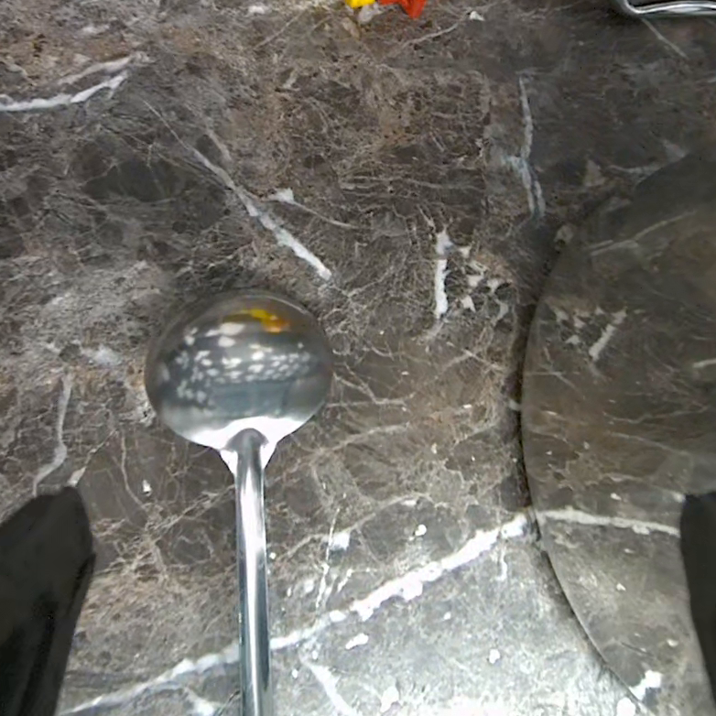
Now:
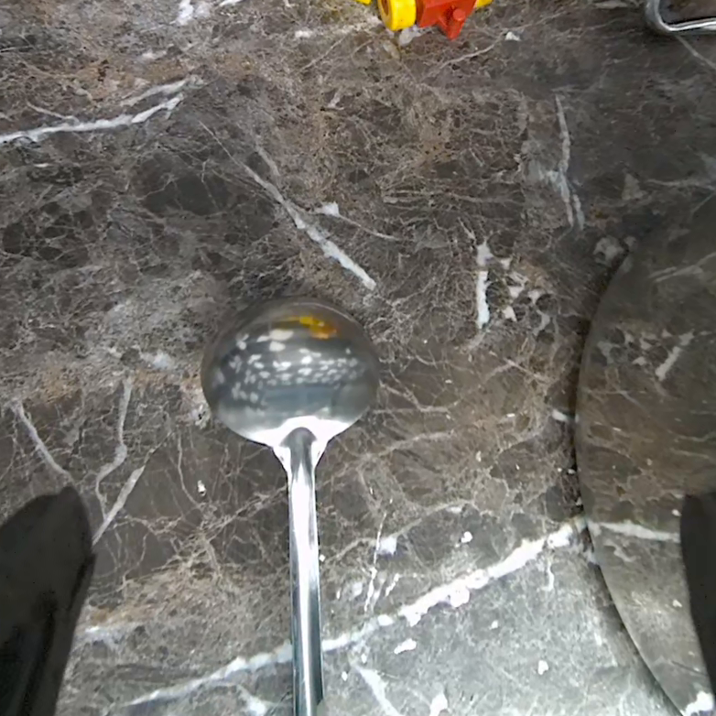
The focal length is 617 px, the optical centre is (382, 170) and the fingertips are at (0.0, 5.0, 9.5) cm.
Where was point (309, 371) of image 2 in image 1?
[259, 367]
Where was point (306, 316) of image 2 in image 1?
[258, 309]
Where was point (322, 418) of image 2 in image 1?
[273, 417]
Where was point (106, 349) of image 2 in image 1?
[44, 345]
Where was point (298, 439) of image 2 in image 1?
[245, 441]
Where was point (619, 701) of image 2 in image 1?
[568, 686]
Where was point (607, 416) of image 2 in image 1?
[538, 397]
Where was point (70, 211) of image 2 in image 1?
[3, 198]
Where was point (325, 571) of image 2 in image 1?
[275, 569]
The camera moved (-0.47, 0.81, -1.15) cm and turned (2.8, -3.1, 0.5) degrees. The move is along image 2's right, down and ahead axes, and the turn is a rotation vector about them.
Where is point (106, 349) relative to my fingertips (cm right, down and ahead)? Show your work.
In image 1: (44, 345)
Lens distortion: small, but non-square pixels can throw off triangulation
Estimated depth ≈ 27.1 cm
Right of the camera ≈ -12.1 cm
Down from the camera ≈ 7.4 cm
From the fingertips = (right, down, depth) − fingertips = (-12.1, 7.4, 27.1) − (0.0, 5.0, 9.5) = (-12.1, 2.4, 17.6) cm
Is that point where the fingertips would close? no
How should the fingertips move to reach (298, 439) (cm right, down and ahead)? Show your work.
In image 1: (245, 441)
Lens distortion: small
Without the rotation = (245, 441) rotated by (-2.8, 3.1, -0.5) degrees = (279, 476)
Shift in y = 476 − 439 = 37 px
Pixels from centre = 476 − 170 = 306 px
Depth = (focal length × move down − pixels from centre × move ahead) ÷ shift = (617 × 0.81 − 306 × (-1.15)) ÷ 37 = (499.77 − (-351.9)) ÷ 37 = 851.67 ÷ 37 = 23.0 cm
Right of the camera ≈ -3.1 cm
Down from the camera ≈ 9.4 cm
From the fingertips = (right, down, depth) − fingertips = (-3.1, 9.4, 23.0) − (0.0, 5.0, 9.5) = (-3.1, 4.4, 13.5) cm
Is that point where the fingertips would close? no
